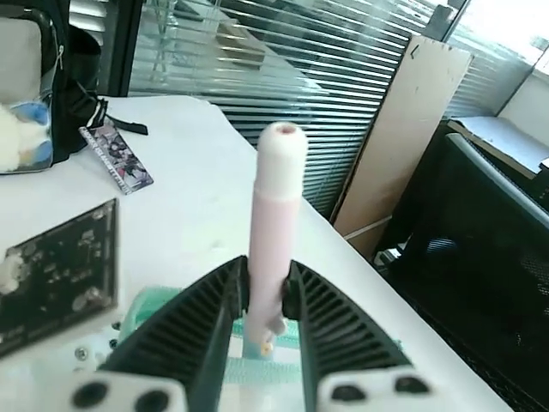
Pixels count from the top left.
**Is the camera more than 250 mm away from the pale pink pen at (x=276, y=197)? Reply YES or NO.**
NO

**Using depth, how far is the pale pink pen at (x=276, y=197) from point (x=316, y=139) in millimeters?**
Around 1011 mm

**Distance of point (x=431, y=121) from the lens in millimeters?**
Around 1304 mm

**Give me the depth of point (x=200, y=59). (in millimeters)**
Around 718 mm

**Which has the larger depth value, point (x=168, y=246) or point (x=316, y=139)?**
Point (x=316, y=139)

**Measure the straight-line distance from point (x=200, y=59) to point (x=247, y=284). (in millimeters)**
Around 675 mm

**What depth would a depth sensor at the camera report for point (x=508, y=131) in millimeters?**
Around 1605 mm

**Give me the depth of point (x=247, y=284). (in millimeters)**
Around 129 mm

